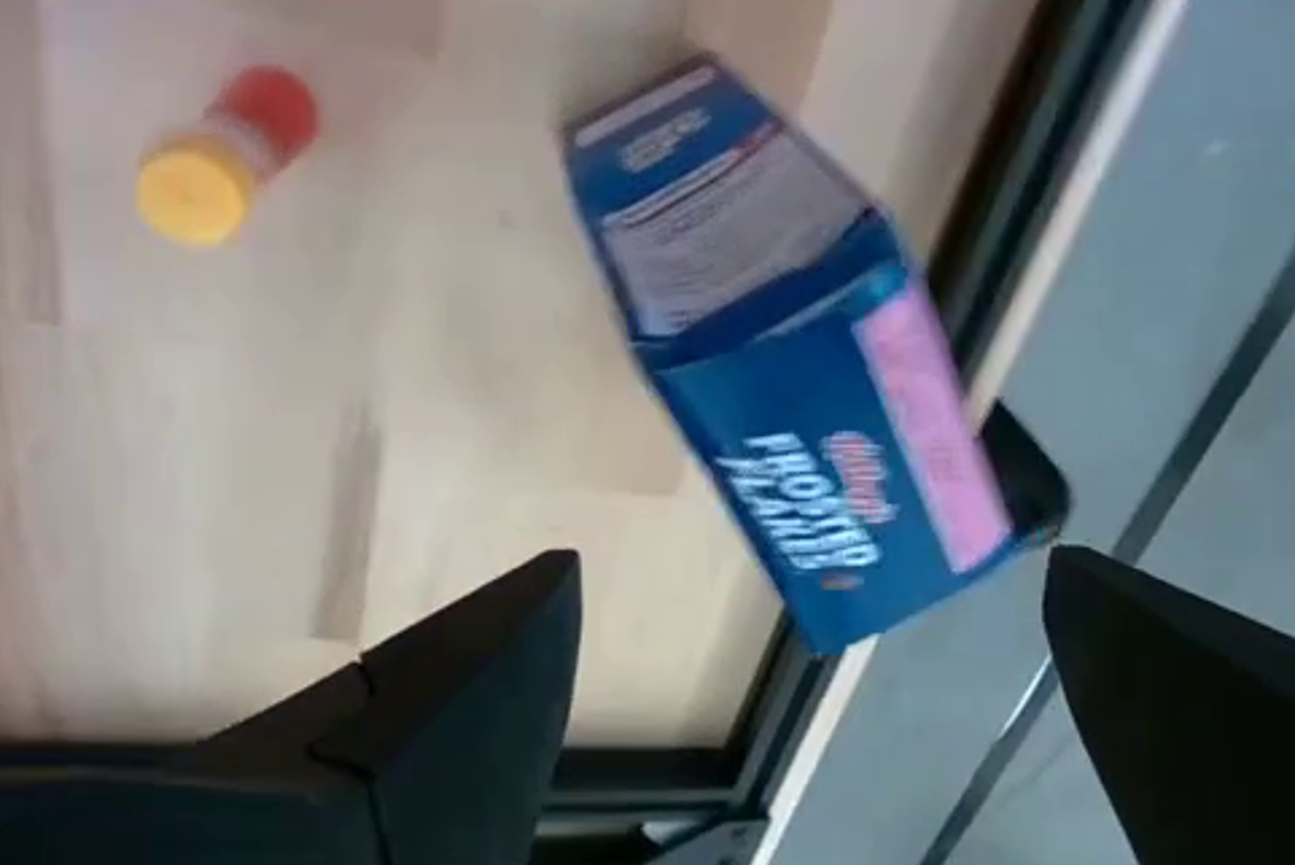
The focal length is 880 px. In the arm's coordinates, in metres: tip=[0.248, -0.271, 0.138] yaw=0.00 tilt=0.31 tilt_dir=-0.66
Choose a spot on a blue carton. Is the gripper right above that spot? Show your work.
Blue carton: pixel (798, 427)
Where the gripper would land: (792, 504)
Offset right in the image ≈ 0.001 m
Offset up in the image ≈ 0.013 m
Image right, in the arm's axes = (cos(yaw), sin(yaw)) = (cos(0.00), sin(0.00)) = (1.000, 0.000)
Image up, in the arm's axes = (-sin(yaw), cos(yaw)) = (0.000, 1.000)
Move = offset right × image right + offset up × image up = 0.001 × (1.000, 0.000) + 0.013 × (0.000, 1.000) = (0.001, 0.013) m
Goal = tip + move = (0.248, -0.271) + (0.001, 0.013) = (0.249, -0.258) m
Length of the move = √(0.001² + 0.013²) = 0.013 m
Lined up (within 0.02 m)? 0.013 < 0.02, so yes
